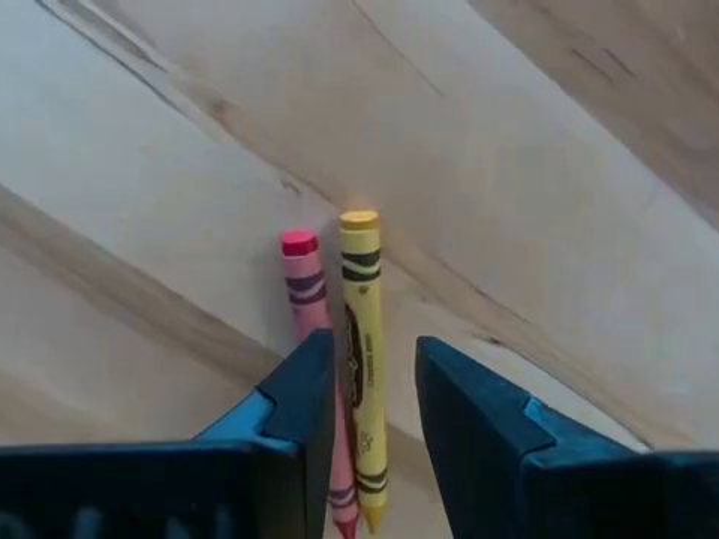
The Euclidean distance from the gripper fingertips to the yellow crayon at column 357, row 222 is 3 centimetres.
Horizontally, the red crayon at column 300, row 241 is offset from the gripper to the left.
